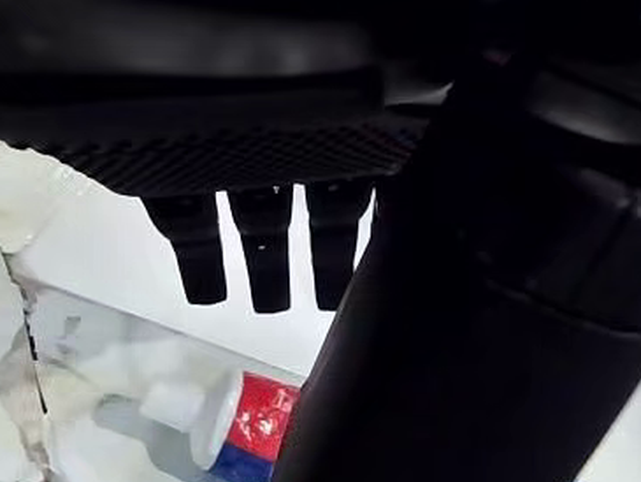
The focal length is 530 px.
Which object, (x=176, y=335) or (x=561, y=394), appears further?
(x=176, y=335)

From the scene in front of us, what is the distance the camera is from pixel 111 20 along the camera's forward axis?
0.05 m

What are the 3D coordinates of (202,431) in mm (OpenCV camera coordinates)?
(-47, 75, 199)

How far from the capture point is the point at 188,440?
0.20 metres

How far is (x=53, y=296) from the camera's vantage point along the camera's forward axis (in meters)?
0.24

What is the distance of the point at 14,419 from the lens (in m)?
0.19

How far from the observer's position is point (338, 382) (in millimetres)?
63

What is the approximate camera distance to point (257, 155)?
0.246 feet

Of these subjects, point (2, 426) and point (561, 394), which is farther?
point (2, 426)

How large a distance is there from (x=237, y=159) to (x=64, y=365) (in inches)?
6.96

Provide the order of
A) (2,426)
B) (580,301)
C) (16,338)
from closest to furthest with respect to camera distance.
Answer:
(580,301) < (2,426) < (16,338)

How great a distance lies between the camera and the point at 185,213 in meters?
0.12

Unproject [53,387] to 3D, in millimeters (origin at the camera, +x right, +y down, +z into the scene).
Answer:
(-105, 58, 203)

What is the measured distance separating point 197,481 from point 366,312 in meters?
0.16

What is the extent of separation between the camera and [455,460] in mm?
58

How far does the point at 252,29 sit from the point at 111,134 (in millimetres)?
24

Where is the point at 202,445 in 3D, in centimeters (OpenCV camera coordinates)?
(-4.6, 7.8, 19.4)

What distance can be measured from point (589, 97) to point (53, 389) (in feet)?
0.69

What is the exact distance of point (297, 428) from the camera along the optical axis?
73mm

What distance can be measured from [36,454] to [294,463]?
15.3 cm

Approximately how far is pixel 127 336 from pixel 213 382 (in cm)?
4.5

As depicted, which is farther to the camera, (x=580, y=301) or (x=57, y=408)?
(x=57, y=408)

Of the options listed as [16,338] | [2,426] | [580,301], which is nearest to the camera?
[580,301]
